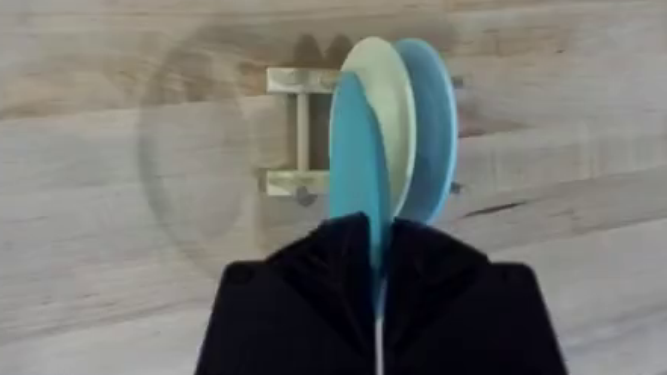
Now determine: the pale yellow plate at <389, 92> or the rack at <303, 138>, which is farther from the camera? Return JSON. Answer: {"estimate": "rack"}
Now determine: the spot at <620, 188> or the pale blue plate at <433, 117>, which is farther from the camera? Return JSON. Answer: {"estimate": "spot at <620, 188>"}
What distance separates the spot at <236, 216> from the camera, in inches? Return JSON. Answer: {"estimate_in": 14.9}
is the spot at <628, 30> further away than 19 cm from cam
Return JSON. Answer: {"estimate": true}
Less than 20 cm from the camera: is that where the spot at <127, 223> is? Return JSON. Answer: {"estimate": false}
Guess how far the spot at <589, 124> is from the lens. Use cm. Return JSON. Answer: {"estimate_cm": 42.9}
